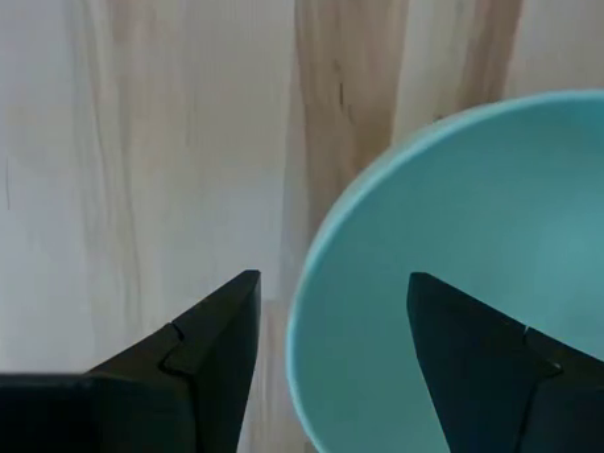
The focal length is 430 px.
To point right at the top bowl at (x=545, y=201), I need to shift 9 centimeters right and 0 centimeters up.
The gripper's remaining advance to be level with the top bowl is 8 centimeters.
